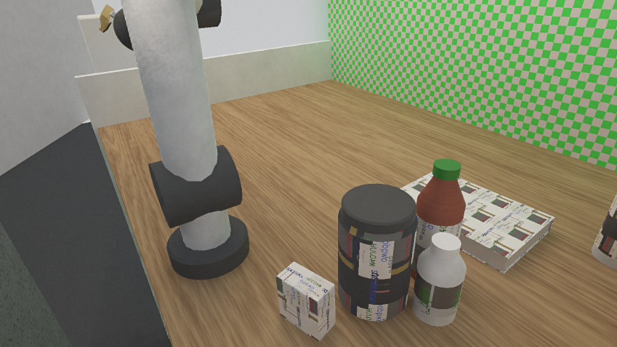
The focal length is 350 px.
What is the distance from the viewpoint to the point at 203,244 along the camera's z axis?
48.4cm

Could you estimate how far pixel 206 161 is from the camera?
0.433 m

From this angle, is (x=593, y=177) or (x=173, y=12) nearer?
(x=173, y=12)

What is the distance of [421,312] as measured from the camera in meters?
0.412

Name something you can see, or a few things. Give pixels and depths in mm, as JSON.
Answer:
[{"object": "jar", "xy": [376, 250], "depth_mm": 361}, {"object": "bottle", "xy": [439, 280], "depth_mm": 377}, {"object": "box", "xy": [307, 300], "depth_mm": 377}]

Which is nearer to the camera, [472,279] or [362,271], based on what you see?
[362,271]

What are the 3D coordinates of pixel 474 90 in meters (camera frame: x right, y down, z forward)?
(0.424, -0.213, 0.908)

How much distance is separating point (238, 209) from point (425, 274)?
1.180ft

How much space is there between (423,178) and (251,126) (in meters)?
0.523

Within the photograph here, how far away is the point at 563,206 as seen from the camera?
0.605 m

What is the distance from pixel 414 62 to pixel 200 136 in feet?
2.683

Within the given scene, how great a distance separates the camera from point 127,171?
2.566ft

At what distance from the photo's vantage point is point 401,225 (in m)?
0.354

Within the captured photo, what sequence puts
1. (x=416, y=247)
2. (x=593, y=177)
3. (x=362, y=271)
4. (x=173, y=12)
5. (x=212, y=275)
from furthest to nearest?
(x=593, y=177) → (x=212, y=275) → (x=416, y=247) → (x=362, y=271) → (x=173, y=12)

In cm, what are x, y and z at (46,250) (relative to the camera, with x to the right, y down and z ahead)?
(-148.2, 43.5, 201.3)

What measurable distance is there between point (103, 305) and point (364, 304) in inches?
65.83

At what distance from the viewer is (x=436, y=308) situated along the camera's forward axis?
0.396 meters

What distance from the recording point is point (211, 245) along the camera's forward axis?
0.489 m
